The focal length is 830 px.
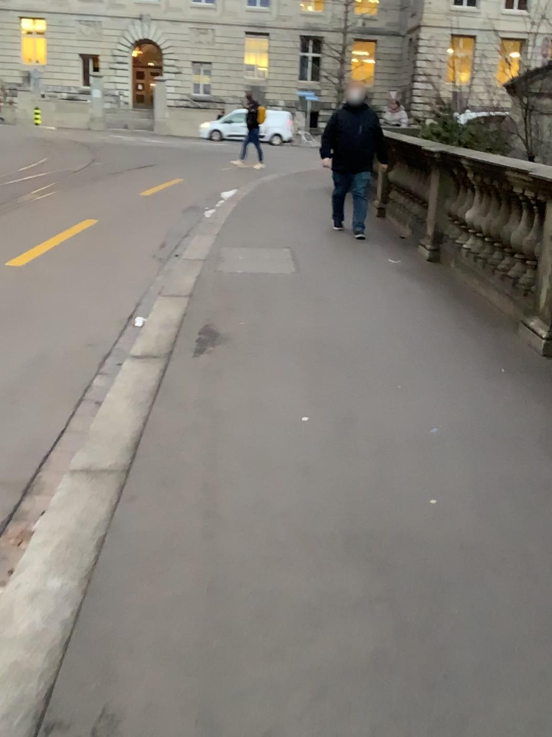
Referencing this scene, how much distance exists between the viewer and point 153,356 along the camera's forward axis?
4829 millimetres

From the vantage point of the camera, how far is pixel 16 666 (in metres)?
2.24

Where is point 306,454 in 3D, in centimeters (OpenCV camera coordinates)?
(13, 36, 350)

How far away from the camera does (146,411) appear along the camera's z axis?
4002 millimetres

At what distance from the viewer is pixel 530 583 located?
2.58 metres

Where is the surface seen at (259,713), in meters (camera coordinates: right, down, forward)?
(-0.04, 0.84, 2.05)

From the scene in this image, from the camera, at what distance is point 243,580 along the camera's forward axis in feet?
8.57

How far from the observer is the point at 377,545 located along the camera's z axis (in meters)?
2.81

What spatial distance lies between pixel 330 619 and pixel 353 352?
2610 millimetres

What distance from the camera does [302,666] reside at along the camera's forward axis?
7.29 feet

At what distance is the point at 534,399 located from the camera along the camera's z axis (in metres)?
4.15

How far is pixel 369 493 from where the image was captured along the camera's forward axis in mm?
3157

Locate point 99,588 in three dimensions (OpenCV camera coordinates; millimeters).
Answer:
(-537, 666, 2568)

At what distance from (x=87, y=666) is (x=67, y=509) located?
0.89 meters
